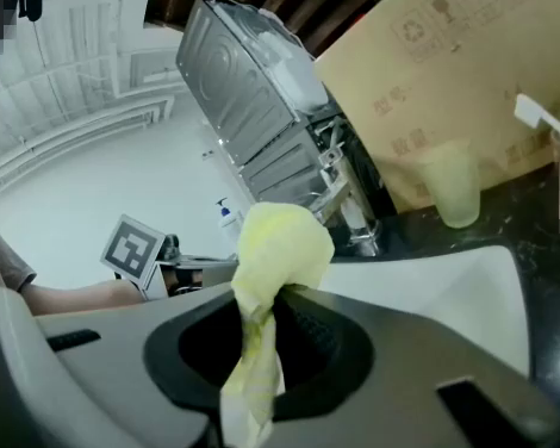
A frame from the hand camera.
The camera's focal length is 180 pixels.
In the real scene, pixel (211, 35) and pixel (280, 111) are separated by 522 mm, point to point.
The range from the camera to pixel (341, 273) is 296 mm.
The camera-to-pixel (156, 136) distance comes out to 1858 mm.
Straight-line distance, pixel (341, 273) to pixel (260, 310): 232 mm.
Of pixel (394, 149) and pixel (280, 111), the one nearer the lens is pixel (394, 149).
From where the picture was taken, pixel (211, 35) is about 496 mm away.
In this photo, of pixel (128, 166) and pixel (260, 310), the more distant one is pixel (128, 166).
